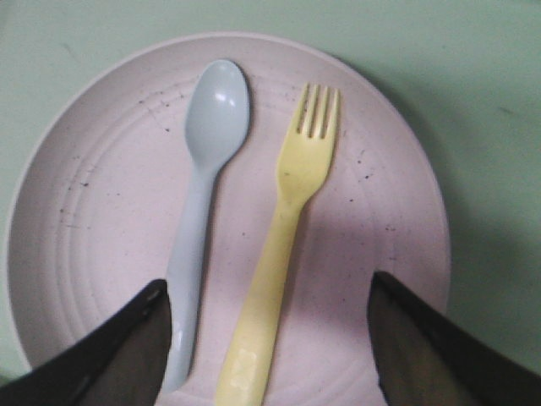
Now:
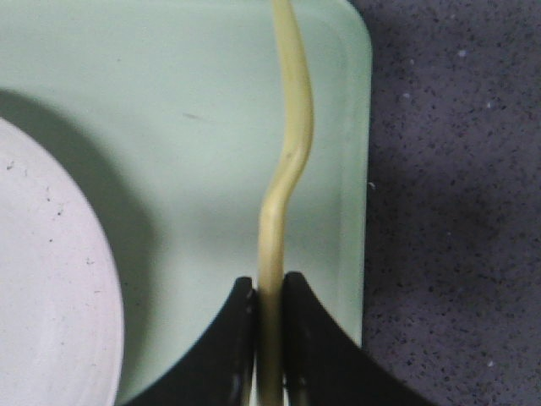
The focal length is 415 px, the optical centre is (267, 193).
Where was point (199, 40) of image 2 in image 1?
[532, 36]
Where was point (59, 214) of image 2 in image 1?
[367, 174]
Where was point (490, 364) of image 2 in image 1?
out of view
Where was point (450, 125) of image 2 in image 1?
out of view
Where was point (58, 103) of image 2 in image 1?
[380, 72]
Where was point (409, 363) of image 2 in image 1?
out of view
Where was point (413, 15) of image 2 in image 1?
out of view
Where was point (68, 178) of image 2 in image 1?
[402, 140]
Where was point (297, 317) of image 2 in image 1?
on the gripper
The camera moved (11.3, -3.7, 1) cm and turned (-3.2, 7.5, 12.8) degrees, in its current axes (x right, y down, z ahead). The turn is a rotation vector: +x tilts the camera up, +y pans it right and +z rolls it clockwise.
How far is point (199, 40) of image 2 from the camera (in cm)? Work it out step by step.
Match in image 1: (532, 36)
Lens distortion: small
With the camera's turn undone = (532, 36) rotated by (3.2, -7.5, -12.8) degrees = (426, -27)
Parallax in x = 426 - 199 = 227 px
Pixels from centre = 426 - 267 = 159 px
Depth = (focal length * move right - pixels from centre * move ahead) / parallax = (415 * 11.3 - 159 * 1) / 227 = (4689.5 - 159) / 227 = 4530.5 / 227 = 20.0 cm
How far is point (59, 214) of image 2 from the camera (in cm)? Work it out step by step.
Match in image 1: (367, 174)
Lens distortion: small
With the camera's turn undone = (367, 174) rotated by (3.2, -7.5, -12.8) degrees = (303, 136)
Parallax in x = 303 - 59 = 244 px
Pixels from centre = 303 - 267 = 36 px
Depth = (focal length * move right - pixels from centre * move ahead) / parallax = (415 * 11.3 - 36 * 1) / 244 = (4689.5 - 36) / 244 = 4653.5 / 244 = 19.1 cm
